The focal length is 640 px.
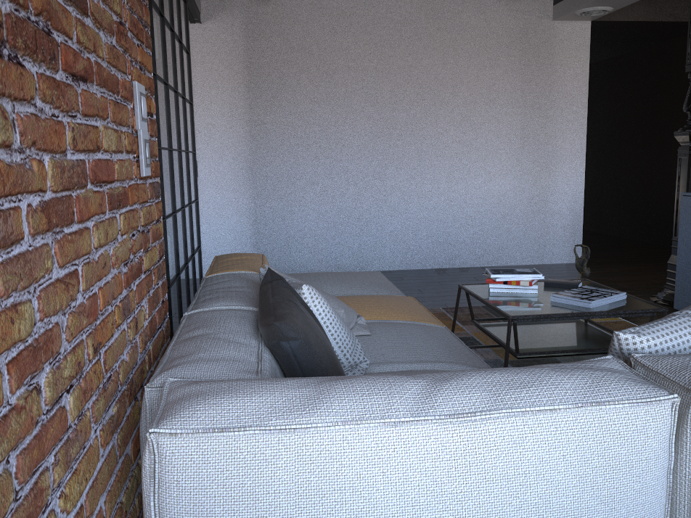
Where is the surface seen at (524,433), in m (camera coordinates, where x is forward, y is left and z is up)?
(1.21, -0.34, -0.33)

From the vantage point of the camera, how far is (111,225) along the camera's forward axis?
144 cm

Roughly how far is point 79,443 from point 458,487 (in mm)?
687

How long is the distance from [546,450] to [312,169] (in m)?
5.23

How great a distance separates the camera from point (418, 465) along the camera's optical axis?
1.18 m

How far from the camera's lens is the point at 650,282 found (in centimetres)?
561

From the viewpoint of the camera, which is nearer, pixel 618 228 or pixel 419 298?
pixel 419 298

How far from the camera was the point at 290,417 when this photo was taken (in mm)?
1181

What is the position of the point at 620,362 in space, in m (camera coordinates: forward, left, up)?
(1.46, -0.62, -0.23)

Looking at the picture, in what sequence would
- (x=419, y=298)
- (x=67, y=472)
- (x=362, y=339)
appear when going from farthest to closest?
1. (x=419, y=298)
2. (x=362, y=339)
3. (x=67, y=472)

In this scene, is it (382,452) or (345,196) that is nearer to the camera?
(382,452)

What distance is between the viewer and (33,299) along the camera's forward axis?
0.96 metres

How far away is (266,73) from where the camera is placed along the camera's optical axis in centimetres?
606

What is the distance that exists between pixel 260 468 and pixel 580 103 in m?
6.20

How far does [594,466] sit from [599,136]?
8838mm

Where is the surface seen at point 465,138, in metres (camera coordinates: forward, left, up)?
(6.38, -1.19, 1.20)

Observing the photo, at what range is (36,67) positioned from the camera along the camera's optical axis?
101cm

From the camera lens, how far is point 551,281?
3488mm

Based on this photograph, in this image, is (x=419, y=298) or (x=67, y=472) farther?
(x=419, y=298)

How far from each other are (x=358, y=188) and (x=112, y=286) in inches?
197

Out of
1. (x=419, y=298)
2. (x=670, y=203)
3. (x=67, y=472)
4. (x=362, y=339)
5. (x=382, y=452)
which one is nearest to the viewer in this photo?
(x=67, y=472)

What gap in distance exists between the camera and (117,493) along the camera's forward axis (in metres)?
1.39

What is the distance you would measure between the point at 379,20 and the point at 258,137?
1593mm
